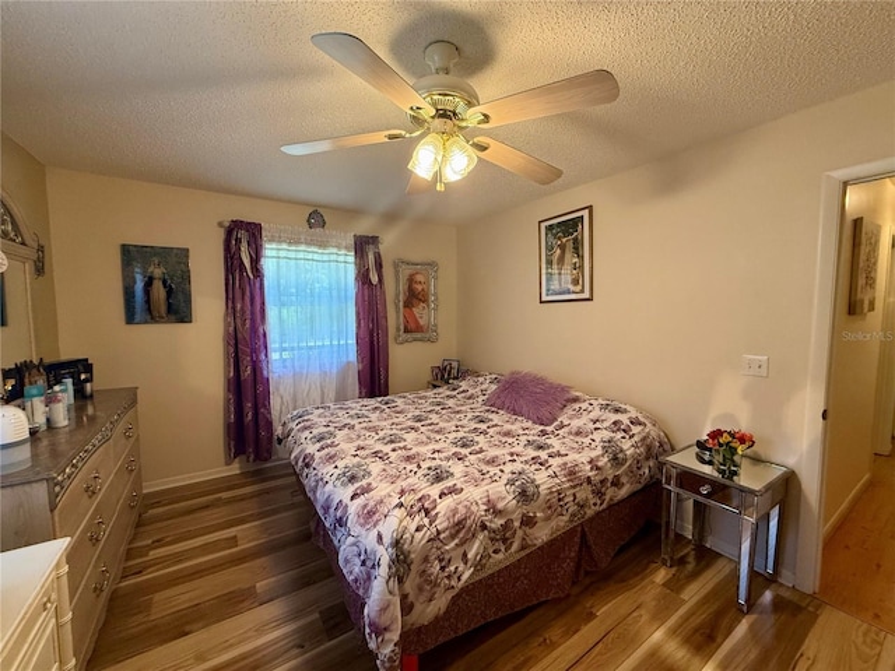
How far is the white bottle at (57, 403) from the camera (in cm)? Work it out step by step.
Edges: (56, 385), (59, 428)
Real size ≈ 19.1 cm
Size in the image = √((59 - 56)² + (428 - 385)²) = 43 px
Focal length ≈ 370 px
Depth = focal length × real size / size in the image = 370 × 19.1 / 43 = 164.3 cm
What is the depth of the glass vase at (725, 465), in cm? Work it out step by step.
Edges: (728, 446), (728, 479)
Real size ≈ 15.8 cm
Size in the image = 479 - 446 = 33 px
Depth = focal length × real size / size in the image = 370 × 15.8 / 33 = 177.2 cm
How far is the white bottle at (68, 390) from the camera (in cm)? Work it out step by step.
Edges: (65, 378), (72, 405)
Real size ≈ 15.2 cm
Size in the image = √((72 - 65)² + (405 - 378)²) = 28 px
Depth = focal length × real size / size in the image = 370 × 15.2 / 28 = 200.9 cm
